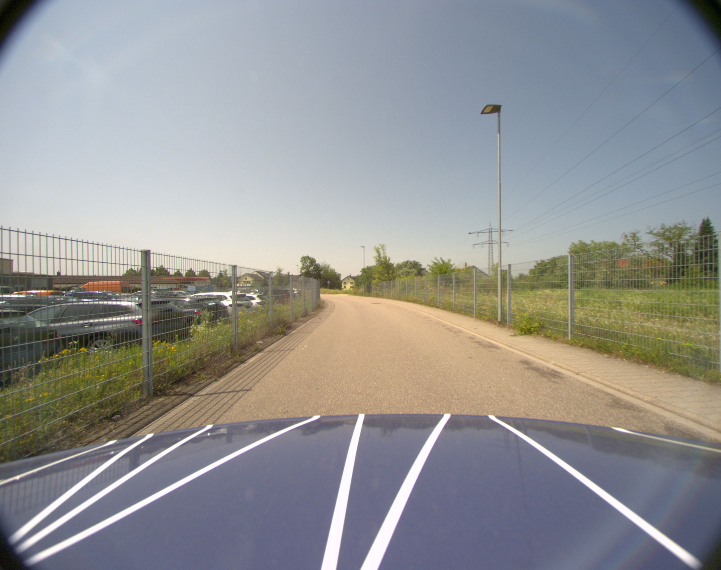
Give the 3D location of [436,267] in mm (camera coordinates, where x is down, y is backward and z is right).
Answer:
(-2612, -32213, 9513)

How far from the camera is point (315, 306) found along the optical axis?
1711 cm

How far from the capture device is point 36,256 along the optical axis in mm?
2364

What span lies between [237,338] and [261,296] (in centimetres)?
182

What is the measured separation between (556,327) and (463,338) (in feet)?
8.55

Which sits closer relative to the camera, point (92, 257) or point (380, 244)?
point (92, 257)

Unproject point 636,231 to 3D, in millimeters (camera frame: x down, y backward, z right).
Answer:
(-12976, -58665, 63652)

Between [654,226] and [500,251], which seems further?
[654,226]

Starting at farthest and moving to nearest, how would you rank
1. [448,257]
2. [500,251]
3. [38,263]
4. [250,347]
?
[448,257], [500,251], [250,347], [38,263]

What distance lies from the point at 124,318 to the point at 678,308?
19390 mm

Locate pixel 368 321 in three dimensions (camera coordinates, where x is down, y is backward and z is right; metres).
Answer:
(1.57, -11.82, 0.33)

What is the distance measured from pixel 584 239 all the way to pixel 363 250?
103 feet

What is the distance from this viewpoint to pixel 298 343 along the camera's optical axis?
25.3ft

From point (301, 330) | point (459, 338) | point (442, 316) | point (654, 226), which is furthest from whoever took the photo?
point (654, 226)

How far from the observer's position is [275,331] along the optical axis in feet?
27.6

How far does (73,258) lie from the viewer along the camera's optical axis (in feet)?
8.76

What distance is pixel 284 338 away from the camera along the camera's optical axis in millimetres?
8223

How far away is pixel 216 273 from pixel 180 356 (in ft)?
5.74

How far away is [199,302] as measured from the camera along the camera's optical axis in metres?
4.77

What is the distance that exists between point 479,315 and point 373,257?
79.6 ft

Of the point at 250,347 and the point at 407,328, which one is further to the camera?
the point at 407,328

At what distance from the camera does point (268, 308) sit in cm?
874

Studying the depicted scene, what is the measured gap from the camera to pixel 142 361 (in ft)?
13.7
